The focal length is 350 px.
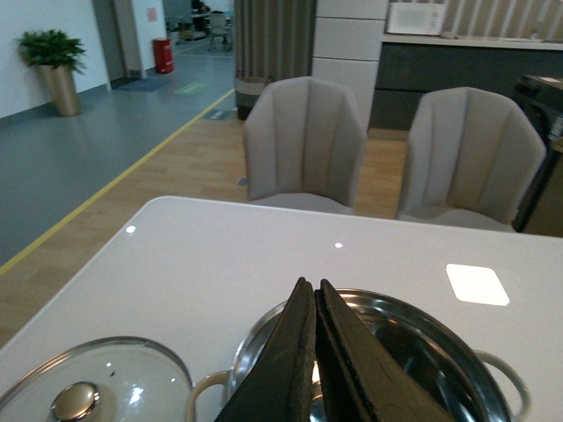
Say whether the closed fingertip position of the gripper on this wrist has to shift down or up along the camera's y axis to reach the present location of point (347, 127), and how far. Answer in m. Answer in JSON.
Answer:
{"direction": "up", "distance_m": 0.358}

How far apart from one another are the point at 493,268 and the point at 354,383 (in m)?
0.71

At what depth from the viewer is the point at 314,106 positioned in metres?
1.38

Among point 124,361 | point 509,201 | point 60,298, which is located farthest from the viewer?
point 509,201

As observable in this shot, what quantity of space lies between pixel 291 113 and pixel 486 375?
1.23m

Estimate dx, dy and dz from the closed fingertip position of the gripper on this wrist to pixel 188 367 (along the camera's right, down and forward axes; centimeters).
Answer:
(-13.2, 18.4, 36.7)

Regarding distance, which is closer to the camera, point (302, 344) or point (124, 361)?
point (302, 344)

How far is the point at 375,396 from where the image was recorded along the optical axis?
60mm

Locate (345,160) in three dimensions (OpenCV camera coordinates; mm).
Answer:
(255, -217, 1382)

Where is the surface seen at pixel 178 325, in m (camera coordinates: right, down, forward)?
(-0.156, 0.169, 0.534)

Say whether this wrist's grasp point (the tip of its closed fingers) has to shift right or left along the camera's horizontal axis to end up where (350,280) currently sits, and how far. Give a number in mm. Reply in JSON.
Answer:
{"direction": "right", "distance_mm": 117}

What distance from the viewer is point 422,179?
135.0cm

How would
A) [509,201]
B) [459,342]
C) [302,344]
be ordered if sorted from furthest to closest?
[509,201], [459,342], [302,344]

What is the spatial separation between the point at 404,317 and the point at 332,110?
110.8cm

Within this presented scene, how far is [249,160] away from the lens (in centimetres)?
141.4

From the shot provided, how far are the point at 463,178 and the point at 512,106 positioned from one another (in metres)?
0.30

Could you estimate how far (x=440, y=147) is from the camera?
4.334 feet

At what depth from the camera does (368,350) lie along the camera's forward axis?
71 mm

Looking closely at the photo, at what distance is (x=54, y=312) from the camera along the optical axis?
21.93 inches

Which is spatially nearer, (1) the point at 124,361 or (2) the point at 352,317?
(2) the point at 352,317

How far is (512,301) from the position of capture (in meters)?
0.59

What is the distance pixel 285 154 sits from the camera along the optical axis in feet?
4.84

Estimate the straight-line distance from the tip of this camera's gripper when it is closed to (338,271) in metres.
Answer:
0.56

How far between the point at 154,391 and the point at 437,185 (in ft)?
4.20

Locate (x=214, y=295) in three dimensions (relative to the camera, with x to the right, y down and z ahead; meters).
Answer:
(-0.112, 0.136, 0.592)

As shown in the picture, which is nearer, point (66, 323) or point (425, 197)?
point (66, 323)

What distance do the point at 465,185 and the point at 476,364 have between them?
1218 millimetres
